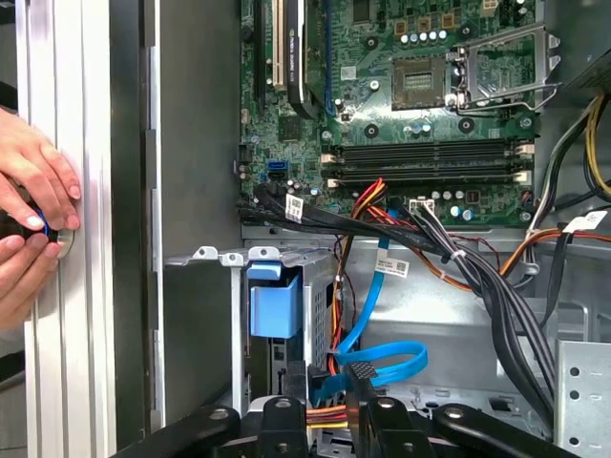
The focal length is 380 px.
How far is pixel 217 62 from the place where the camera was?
30.0 cm

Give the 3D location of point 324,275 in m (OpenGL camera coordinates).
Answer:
(0.014, -0.027, -0.247)

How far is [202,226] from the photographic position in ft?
0.886

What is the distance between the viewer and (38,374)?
0.445 meters

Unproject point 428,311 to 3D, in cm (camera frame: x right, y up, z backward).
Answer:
(10.8, -6.8, -32.8)

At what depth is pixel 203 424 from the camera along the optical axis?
0.100m

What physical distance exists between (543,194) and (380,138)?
131 mm

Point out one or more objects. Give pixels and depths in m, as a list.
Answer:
- cage (216,257): 0.204 m

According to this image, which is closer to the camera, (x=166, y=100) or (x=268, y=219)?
(x=166, y=100)

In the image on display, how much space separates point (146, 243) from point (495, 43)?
287 millimetres

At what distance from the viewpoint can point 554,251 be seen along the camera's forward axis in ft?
0.740

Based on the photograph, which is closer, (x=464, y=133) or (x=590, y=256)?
(x=590, y=256)

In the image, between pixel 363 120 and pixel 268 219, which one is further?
pixel 363 120

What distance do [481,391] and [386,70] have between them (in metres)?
0.283

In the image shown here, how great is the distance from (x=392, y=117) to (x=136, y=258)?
22.8 centimetres

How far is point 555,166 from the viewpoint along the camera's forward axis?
0.282 meters

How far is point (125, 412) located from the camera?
203mm

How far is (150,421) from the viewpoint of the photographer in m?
0.205
